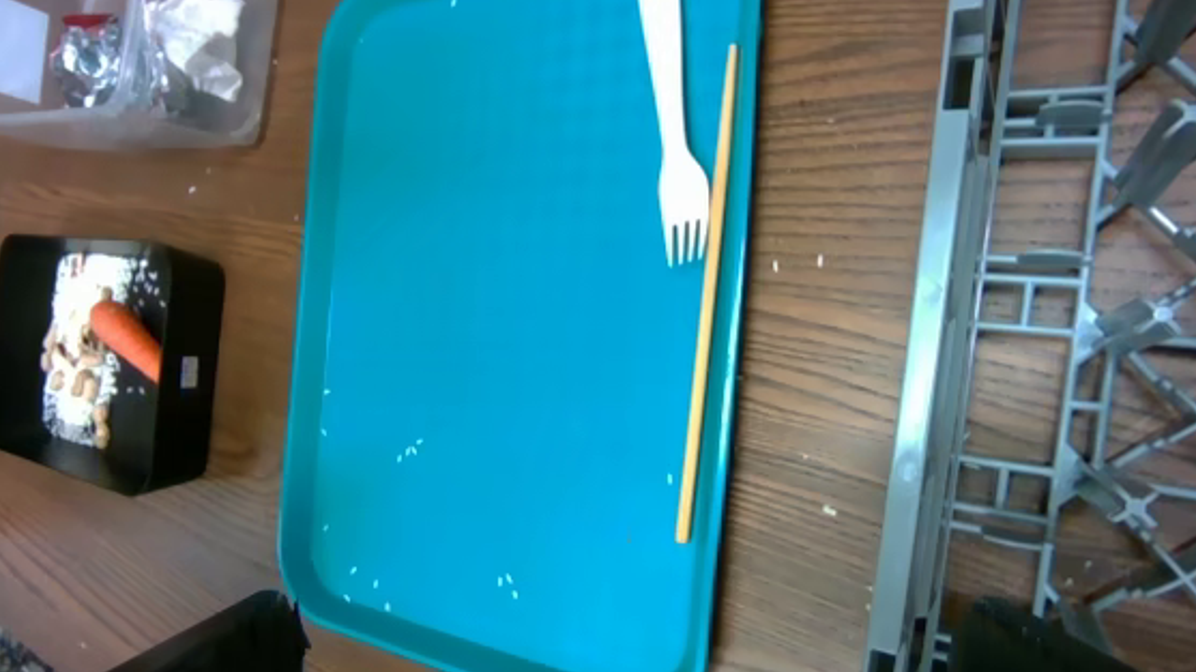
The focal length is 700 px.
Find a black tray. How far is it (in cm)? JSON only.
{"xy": [31, 402], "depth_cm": 63.7}
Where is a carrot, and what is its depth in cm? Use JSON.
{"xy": [125, 338], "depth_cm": 53.8}
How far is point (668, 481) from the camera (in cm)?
34.3
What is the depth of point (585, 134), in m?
0.37
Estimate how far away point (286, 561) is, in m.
0.45
